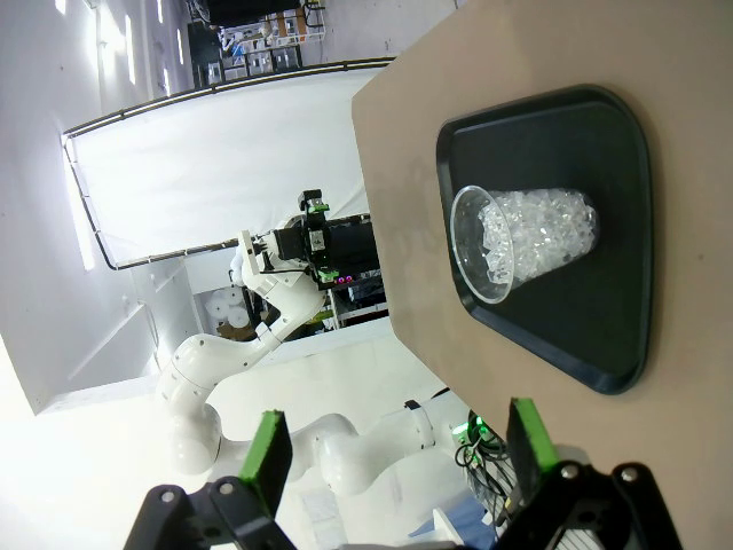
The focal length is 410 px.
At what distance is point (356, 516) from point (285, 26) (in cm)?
472.4

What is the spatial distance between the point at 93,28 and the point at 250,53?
9.186ft

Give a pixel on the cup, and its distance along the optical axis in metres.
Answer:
[521, 241], 0.280 metres

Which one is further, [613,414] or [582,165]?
[613,414]

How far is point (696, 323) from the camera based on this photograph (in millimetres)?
225

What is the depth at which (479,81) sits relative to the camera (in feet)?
1.350

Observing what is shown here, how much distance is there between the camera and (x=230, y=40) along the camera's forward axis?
5283 mm

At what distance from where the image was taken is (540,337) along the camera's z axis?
0.429m

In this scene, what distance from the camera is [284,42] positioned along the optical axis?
4.348 m

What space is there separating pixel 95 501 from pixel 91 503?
4.4 cm

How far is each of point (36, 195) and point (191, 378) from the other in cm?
238.0

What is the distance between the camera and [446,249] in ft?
2.014

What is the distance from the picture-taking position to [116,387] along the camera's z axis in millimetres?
1869

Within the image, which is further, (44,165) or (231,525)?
(44,165)

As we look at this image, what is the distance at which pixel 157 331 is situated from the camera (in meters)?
3.926

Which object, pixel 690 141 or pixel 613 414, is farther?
pixel 613 414

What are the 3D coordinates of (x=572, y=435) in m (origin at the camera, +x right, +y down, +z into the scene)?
(0.233, 0.169, 0.404)

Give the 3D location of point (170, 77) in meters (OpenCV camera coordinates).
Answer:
(-3.154, -3.361, 5.450)
